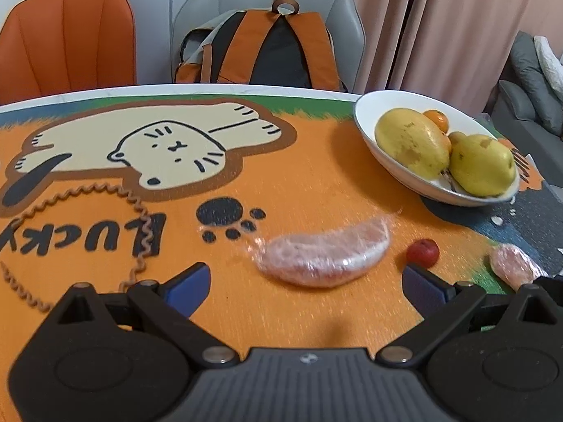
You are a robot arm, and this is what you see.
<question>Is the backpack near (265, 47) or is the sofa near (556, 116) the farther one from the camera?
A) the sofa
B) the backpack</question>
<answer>A)</answer>
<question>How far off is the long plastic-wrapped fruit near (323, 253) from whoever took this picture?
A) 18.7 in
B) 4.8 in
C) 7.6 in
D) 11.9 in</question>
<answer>C)</answer>
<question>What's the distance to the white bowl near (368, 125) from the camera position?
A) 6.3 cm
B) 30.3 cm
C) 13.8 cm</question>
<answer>B)</answer>
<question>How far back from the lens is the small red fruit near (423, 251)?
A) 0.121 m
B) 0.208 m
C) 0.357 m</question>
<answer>B)</answer>
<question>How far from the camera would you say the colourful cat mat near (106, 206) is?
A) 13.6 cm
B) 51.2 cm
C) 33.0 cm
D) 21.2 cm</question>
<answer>D)</answer>
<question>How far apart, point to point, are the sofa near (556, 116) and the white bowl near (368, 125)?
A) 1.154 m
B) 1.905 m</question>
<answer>B)</answer>
